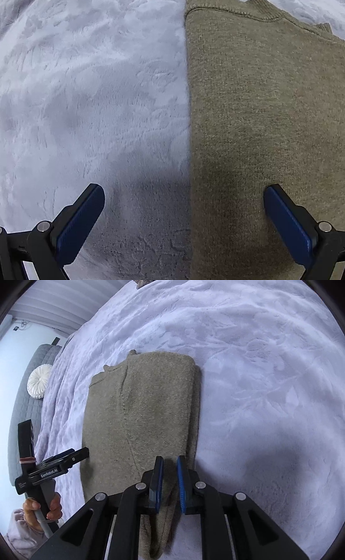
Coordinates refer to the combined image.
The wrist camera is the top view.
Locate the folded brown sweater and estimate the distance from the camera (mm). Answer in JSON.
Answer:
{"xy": [285, 110], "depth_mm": 140}

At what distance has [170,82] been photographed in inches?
5.78

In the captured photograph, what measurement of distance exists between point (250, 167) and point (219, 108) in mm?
50

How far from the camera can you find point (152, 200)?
135 mm

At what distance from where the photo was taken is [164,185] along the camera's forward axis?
13.6 cm

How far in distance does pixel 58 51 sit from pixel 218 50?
150mm

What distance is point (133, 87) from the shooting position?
0.147 meters

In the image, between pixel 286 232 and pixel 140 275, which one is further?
pixel 140 275

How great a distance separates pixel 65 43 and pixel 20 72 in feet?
0.195

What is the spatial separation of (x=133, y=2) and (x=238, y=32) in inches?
4.30

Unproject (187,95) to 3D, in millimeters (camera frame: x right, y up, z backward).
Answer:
(11, 34, -144)

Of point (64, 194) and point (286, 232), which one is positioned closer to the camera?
point (286, 232)

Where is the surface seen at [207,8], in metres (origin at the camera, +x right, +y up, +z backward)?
(0.029, 0.115, -0.139)

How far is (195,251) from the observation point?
124mm

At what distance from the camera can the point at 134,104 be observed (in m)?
0.146

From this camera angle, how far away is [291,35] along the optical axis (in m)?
0.142

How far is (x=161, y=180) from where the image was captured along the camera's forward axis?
0.137m

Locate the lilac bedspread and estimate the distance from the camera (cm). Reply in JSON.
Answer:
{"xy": [57, 72], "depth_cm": 14.8}
